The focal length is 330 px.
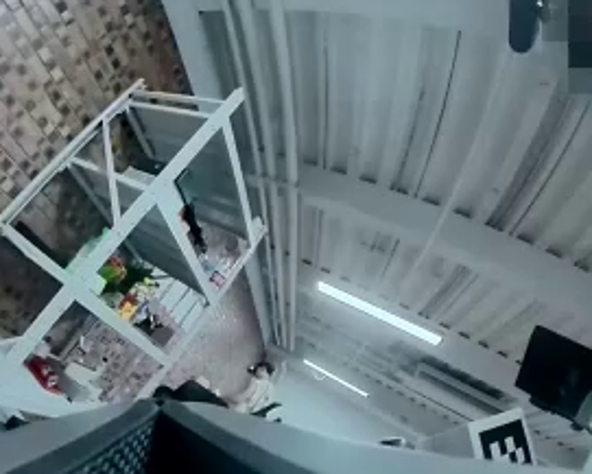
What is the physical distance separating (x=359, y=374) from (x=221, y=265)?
187.14 inches

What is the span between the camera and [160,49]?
1533 mm

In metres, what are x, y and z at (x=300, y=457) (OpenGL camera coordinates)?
(0.005, -0.053, -0.075)

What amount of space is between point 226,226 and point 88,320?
1051 millimetres

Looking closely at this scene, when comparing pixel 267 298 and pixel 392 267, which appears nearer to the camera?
pixel 392 267

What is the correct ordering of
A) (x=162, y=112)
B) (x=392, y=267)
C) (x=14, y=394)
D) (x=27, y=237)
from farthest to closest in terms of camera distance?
(x=392, y=267), (x=162, y=112), (x=27, y=237), (x=14, y=394)

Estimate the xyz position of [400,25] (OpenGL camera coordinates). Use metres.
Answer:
(0.666, 1.158, -1.795)

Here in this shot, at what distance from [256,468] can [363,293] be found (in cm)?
454.9

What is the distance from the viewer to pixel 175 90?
1761mm

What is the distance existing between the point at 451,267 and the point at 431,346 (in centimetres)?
152.6

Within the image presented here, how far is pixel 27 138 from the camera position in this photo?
99.1cm

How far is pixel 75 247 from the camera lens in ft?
4.70

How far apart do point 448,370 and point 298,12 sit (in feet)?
15.71

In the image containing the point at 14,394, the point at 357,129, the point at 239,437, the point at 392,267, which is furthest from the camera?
the point at 392,267

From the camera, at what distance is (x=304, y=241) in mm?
4106

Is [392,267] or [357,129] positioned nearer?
[357,129]

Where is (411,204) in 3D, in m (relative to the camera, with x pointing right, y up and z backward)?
(0.922, 0.253, -2.777)

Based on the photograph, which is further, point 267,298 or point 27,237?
point 267,298

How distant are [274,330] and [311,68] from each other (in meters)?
4.64

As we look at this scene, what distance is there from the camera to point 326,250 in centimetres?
405.5

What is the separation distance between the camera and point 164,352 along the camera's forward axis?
4.980 ft

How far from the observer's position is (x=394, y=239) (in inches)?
131.52

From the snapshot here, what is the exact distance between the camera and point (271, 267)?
4.23 m
